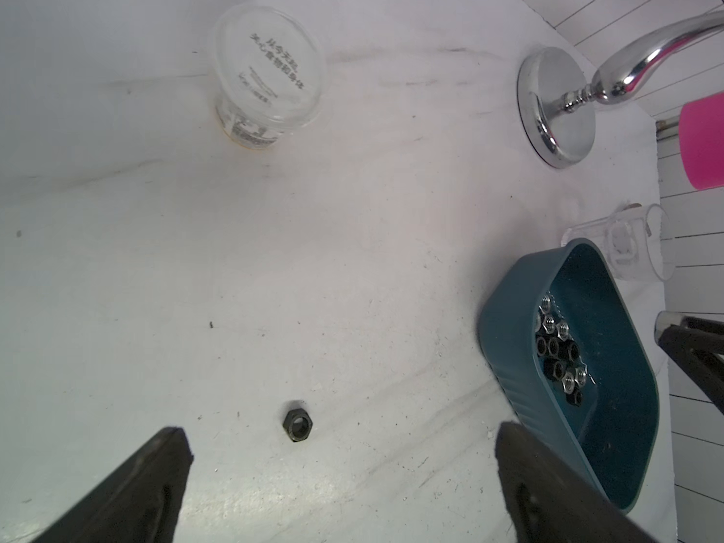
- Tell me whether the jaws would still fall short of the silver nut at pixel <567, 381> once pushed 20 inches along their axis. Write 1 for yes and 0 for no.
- 0
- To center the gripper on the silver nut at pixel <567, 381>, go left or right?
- right
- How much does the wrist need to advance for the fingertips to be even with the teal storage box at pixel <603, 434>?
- 7.2 inches
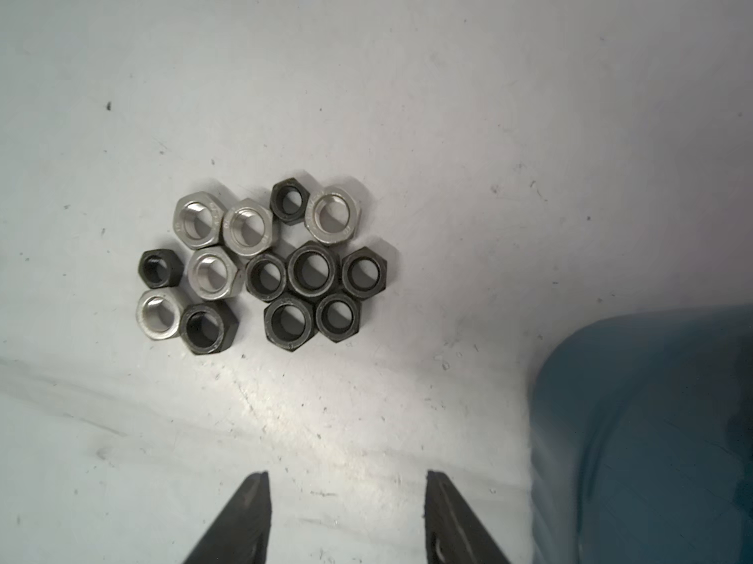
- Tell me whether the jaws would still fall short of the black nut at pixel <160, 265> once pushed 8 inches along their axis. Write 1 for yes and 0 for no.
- 0
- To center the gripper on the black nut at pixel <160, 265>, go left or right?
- left
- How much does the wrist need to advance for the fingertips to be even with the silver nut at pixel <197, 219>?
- 3.9 inches
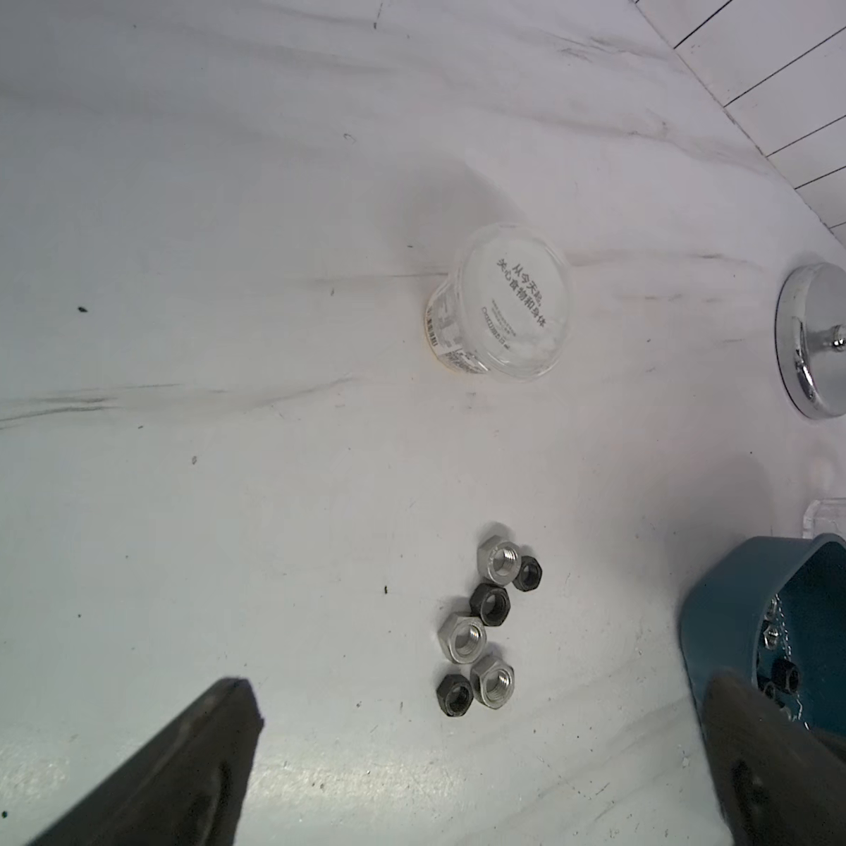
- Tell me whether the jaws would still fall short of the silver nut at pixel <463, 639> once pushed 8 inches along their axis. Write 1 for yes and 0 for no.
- 0
